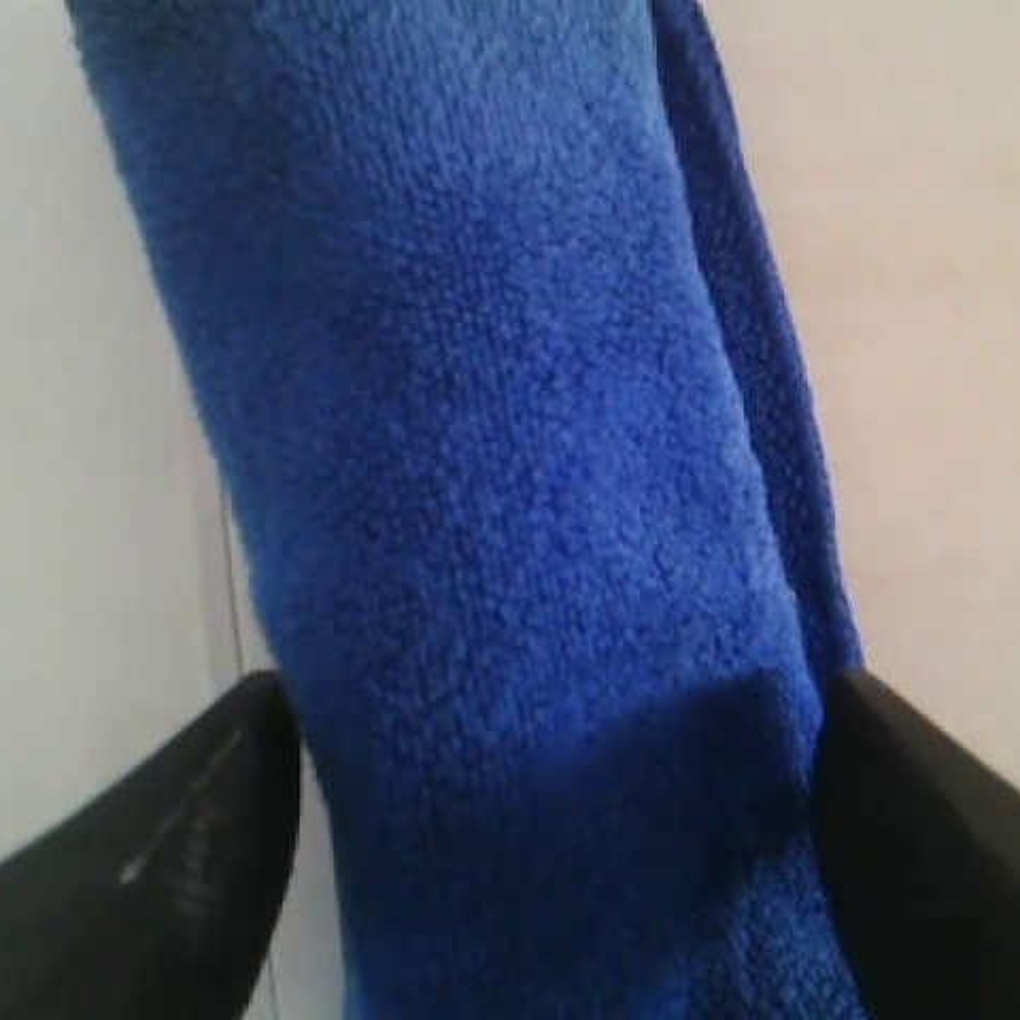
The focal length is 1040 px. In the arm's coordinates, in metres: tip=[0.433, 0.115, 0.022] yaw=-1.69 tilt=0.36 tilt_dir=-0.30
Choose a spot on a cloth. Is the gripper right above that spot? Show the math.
Cloth: at (511, 426)
Spot straight below the gripper: (564, 745)
Gap right in the picture ≈ -0.007 m
Gap up in the picture ≈ 0.035 m
Picture right, in the arm's axes = (cos(yaw), sin(yaw)) = (cos(-1.69), sin(-1.69)) = (-0.119, -0.993)
Picture up, in the arm's axes = (-sin(yaw), cos(yaw)) = (0.993, -0.119)
Move = gap right × picture right + gap up × picture up = -0.007 × (-0.119, -0.993) + 0.035 × (0.993, -0.119) = (0.036, 0.003) m
New position = tip + move = (0.433, 0.115) + (0.036, 0.003) = (0.469, 0.118) m
Length of the move = √(0.036² + 0.003²) = 0.036 m
Lined up (within 0.02 m)? 0.036 ≥ 0.02, so no
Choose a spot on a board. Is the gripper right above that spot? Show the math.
Board: at (20, 426)
Spot straight below the gripper: (564, 745)
Gap right in the picture ≈ -0.072 m
Gap up in the picture ≈ 0.036 m
Picture right, in the arm's axes = (cos(yaw), sin(yaw)) = (cos(-1.69), sin(-1.69)) = (-0.119, -0.993)
Picture up, in the arm's axes = (-sin(yaw), cos(yaw)) = (0.993, -0.119)
Move = gap right × picture right + gap up × picture up = -0.072 × (-0.119, -0.993) + 0.036 × (0.993, -0.119) = (0.044, 0.067) m
New position = tip + move = (0.433, 0.115) + (0.044, 0.067) = (0.477, 0.182) m
Length of the move = √(0.044² + 0.067²) = 0.080 m
Lined up (within 0.02 m)? 0.080 ≥ 0.02, so no
